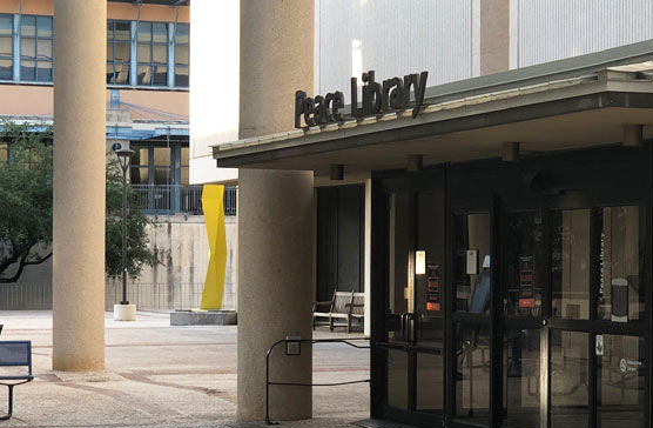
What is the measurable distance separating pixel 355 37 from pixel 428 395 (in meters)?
18.7

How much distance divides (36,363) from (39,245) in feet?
106

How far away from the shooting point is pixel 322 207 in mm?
45337

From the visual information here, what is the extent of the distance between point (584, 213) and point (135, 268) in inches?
1702

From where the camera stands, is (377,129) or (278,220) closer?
(377,129)

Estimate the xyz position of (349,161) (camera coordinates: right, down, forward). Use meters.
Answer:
(0.24, -0.54, 15.06)

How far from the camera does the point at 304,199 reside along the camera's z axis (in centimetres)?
1648

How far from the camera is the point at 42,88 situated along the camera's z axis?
6869 cm

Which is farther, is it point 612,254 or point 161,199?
point 161,199

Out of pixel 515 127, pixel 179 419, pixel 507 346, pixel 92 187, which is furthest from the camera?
pixel 92 187

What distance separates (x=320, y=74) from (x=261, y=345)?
65.5 feet

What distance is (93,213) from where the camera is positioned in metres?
23.4

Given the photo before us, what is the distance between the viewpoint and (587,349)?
42.0ft

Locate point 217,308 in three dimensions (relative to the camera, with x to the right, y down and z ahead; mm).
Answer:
(-3256, 2836, 44211)

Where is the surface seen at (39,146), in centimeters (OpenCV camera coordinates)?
(-1091, -257, 5615)

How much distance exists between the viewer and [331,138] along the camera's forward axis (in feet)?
43.3

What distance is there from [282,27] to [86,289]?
854 cm

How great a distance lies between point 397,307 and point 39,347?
657 inches

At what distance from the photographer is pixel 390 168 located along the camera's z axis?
16060mm

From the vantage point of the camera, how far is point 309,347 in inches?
661

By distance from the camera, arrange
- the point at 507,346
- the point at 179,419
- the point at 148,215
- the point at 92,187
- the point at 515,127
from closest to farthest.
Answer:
1. the point at 515,127
2. the point at 507,346
3. the point at 179,419
4. the point at 92,187
5. the point at 148,215

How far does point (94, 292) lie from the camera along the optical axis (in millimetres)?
23511
